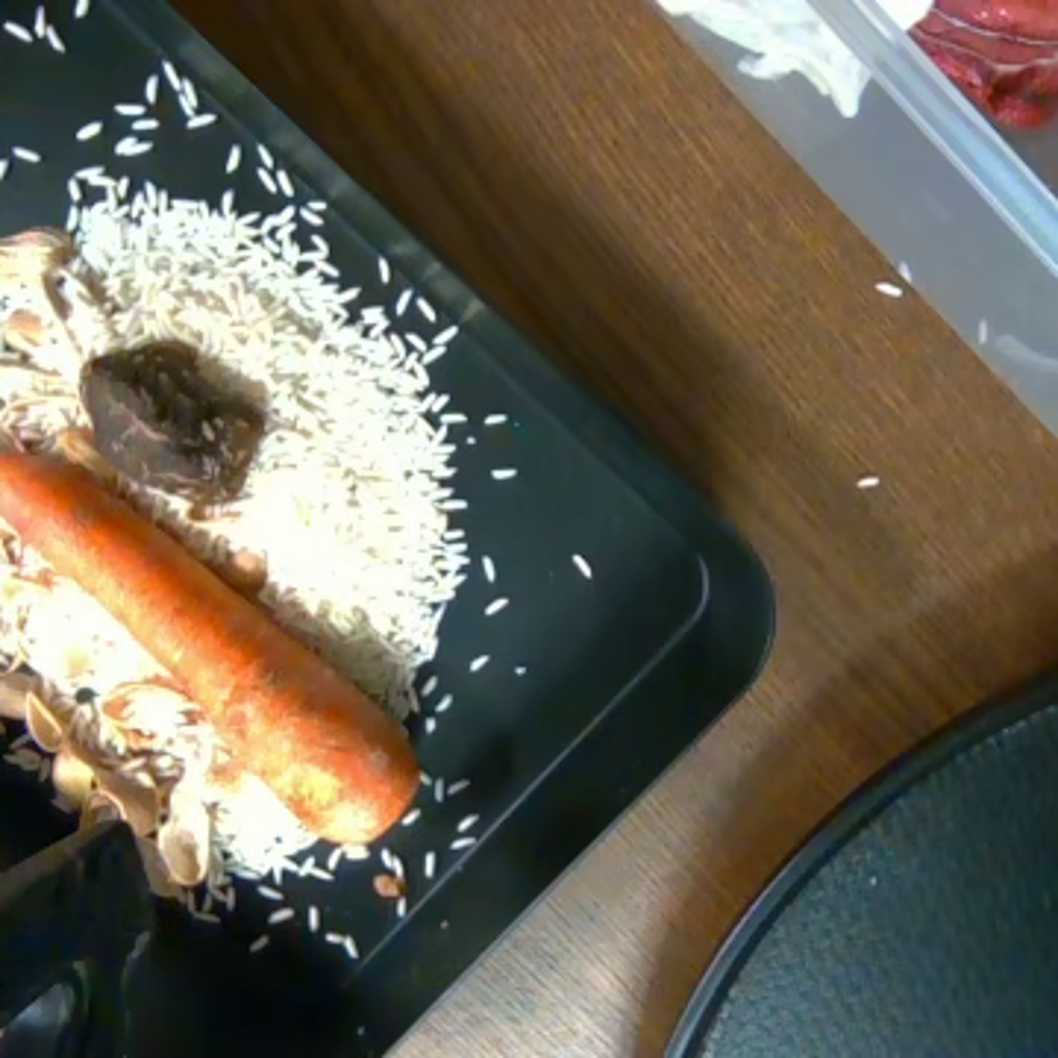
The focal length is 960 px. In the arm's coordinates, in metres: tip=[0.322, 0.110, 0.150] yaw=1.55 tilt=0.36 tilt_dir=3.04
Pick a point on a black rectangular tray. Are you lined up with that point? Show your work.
Black rectangular tray: at (648, 559)
Going straight down, the gripper lands at: (599, 604)
Offset right in the picture ≈ 0.013 m
Offset up in the picture ≈ 0.012 m
Picture right, in the arm's axes = (cos(yaw), sin(yaw)) = (cos(1.55), sin(1.55)) = (0.021, 1.000)
Picture up, in the arm's axes = (-sin(yaw), cos(yaw)) = (-1.000, 0.021)
Move = offset right × picture right + offset up × picture up = 0.013 × (0.021, 1.000) + 0.012 × (-1.000, 0.021) = (-0.012, 0.013) m
Target = tip + move = (0.322, 0.110) + (-0.012, 0.013) = (0.310, 0.123) m
Distance to move = √((-0.012)² + 0.013²) = 0.018 m
Lined up (within 0.02 m)? 0.018 < 0.02, so yes
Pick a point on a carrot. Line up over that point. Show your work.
Carrot: at (195, 636)
Going straight down, the gripper lands at: (599, 604)
Offset right in the picture ≈ -0.095 m
Offset up in the picture ≈ -0.004 m
Picture right, in the arm's axes = (cos(yaw), sin(yaw)) = (cos(1.55), sin(1.55)) = (0.021, 1.000)
Picture up, in the arm's axes = (-sin(yaw), cos(yaw)) = (-1.000, 0.021)
Move = offset right × picture right + offset up × picture up = -0.095 × (0.021, 1.000) + (-0.004) × (-1.000, 0.021) = (0.002, -0.095) m
Target = tip + move = (0.322, 0.110) + (0.002, -0.095) = (0.324, 0.015) m
Distance to move = √(0.002² + (-0.095)²) = 0.095 m
Lined up before the move (within 0.02 m)? 0.095 ≥ 0.02, so no
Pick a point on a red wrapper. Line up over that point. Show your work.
Red wrapper: at (1015, 45)
Going straight down, the gripper lands at: (599, 604)
Offset right in the picture ≈ 0.097 m
Offset up in the picture ≈ 0.138 m
Picture right, in the arm's axes = (cos(yaw), sin(yaw)) = (cos(1.55), sin(1.55)) = (0.021, 1.000)
Picture up, in the arm's axes = (-sin(yaw), cos(yaw)) = (-1.000, 0.021)
Move = offset right × picture right + offset up × picture up = 0.097 × (0.021, 1.000) + 0.138 × (-1.000, 0.021) = (-0.136, 0.100) m
Target = tip + move = (0.322, 0.110) + (-0.136, 0.100) = (0.186, 0.210) m
Distance to move = √((-0.136)² + 0.100²) = 0.169 m
Lined up before the move (within 0.02 m)? 0.169 ≥ 0.02, so no
